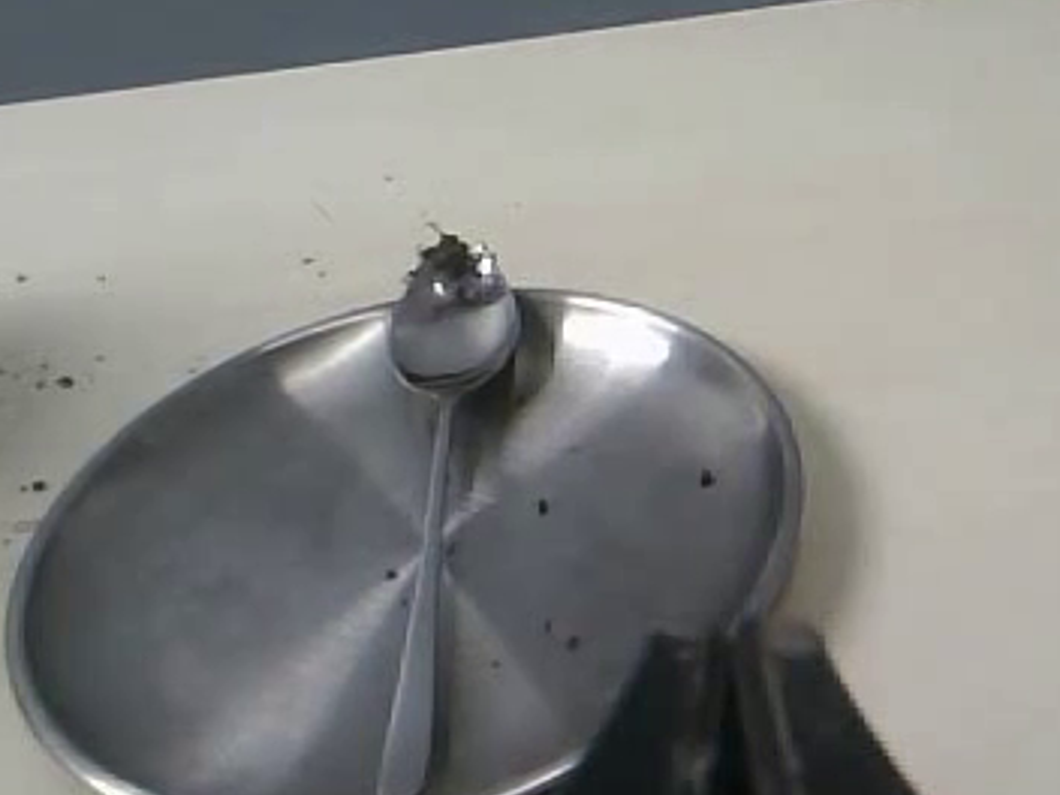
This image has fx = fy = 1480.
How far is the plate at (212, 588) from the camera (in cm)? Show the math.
Actual size ≈ 20.4 cm
Opposite edges: (22, 703), (791, 429)
Size in the image = √((791 - 22)² + (703 - 429)²) = 816 px
Distance from the camera = focal length × actual size / size in the image = 1480 × 20.4 / 816 = 37.0 cm
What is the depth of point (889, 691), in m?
0.36
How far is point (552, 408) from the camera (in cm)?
44.8
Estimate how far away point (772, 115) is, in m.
0.61
